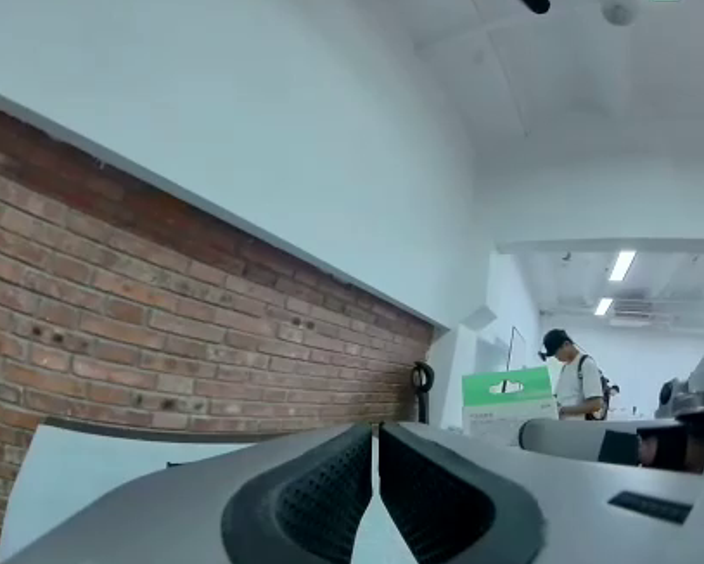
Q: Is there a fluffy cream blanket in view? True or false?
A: False
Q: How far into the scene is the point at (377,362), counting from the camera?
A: The depth is 53.4 in.
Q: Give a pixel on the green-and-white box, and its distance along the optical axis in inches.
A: (507,393), 6.5 in
